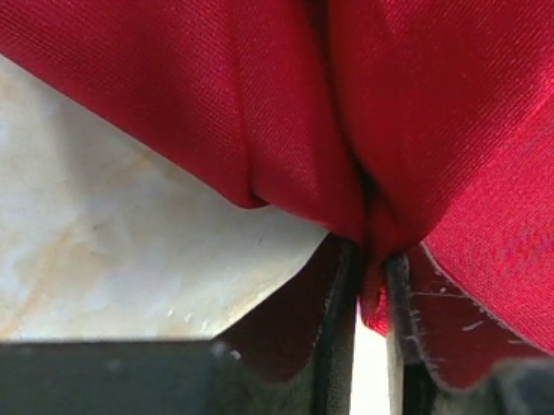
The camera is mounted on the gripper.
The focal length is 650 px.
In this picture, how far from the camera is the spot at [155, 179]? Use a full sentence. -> The camera sees the spot at [155, 179] at a depth of 126 mm.
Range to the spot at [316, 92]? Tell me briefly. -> The camera depth at the spot at [316, 92] is 115 mm.
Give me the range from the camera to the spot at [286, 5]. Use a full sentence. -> The spot at [286, 5] appears at a camera distance of 112 mm.
